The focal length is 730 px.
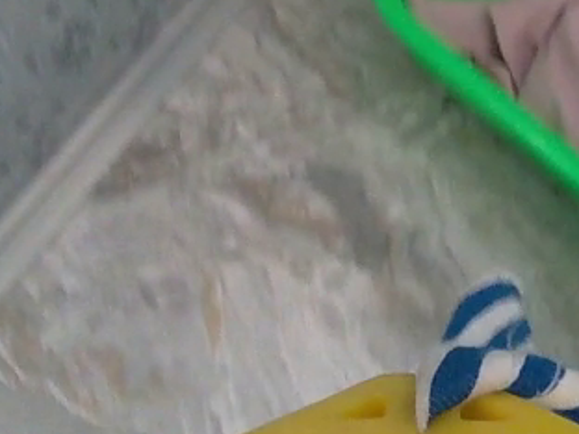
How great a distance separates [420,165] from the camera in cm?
51.6

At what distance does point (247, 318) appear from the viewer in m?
0.490

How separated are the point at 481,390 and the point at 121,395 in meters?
0.426

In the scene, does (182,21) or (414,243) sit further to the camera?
(182,21)

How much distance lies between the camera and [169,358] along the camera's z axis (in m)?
0.484

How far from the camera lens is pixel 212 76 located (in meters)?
0.537

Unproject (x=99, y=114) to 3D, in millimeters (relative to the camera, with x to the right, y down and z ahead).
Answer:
(-136, -76, 552)

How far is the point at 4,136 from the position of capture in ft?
1.646

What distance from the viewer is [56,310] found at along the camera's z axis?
1.619ft

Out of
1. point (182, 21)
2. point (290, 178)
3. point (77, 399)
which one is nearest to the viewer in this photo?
point (77, 399)

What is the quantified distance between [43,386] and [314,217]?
0.195 meters

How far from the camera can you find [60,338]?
489mm

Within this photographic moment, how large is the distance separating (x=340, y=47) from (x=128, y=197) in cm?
18.6

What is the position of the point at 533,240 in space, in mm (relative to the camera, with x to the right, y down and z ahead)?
(172, 17, 500)

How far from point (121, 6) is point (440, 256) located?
0.285 meters

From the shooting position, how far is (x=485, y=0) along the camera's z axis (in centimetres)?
51.7

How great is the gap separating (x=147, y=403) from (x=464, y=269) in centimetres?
22.0

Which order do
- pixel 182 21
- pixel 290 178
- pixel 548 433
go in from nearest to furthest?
pixel 548 433 < pixel 290 178 < pixel 182 21

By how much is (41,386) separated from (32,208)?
116mm

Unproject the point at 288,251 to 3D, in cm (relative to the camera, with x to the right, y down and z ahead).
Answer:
(0.1, 2.2, 50.1)

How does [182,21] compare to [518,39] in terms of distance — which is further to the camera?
[182,21]

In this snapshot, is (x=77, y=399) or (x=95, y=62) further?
(x=95, y=62)

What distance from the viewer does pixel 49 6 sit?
457 millimetres
